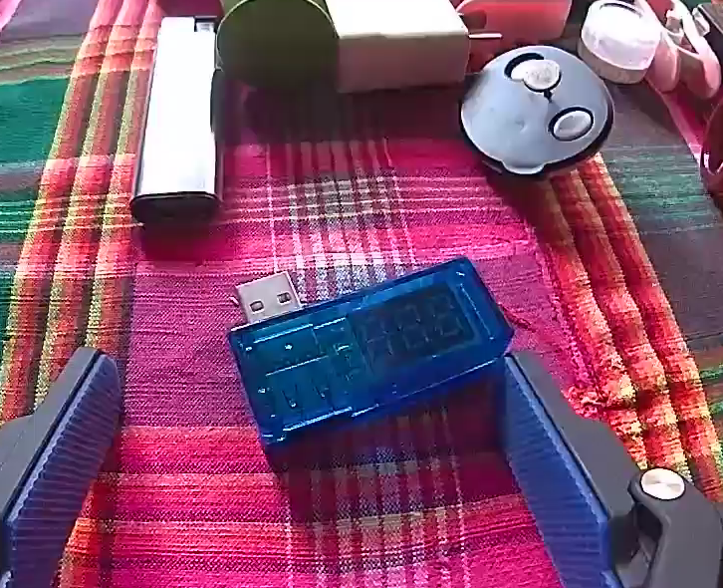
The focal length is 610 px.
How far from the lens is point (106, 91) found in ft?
0.55

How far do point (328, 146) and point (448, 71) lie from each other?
4.4 cm

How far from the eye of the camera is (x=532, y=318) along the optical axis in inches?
5.42

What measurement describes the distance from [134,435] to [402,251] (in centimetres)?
7.3

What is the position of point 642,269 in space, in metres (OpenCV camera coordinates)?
(0.073, -0.004, 0.147)

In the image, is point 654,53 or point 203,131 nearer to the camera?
point 203,131

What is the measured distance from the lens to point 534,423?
0.10 metres

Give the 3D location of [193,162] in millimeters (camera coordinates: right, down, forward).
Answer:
(-41, -31, 142)

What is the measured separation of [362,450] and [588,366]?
0.177 feet

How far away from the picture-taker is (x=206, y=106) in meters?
0.15

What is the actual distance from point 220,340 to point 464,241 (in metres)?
0.06

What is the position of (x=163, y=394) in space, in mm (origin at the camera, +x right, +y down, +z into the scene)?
(-40, 22, 121)

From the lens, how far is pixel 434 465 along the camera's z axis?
0.12m

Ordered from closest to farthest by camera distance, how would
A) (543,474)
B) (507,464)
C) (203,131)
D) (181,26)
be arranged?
1. (543,474)
2. (507,464)
3. (203,131)
4. (181,26)

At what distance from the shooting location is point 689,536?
2.65 inches

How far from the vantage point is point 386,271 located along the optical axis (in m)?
0.14

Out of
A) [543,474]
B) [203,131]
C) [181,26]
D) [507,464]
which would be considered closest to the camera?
[543,474]

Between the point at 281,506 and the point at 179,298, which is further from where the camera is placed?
the point at 179,298

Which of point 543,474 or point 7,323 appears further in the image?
point 7,323

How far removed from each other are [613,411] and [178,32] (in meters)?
0.16

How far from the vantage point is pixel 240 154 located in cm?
15.8

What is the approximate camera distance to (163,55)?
163 mm

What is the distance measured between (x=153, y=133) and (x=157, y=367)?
0.204 feet
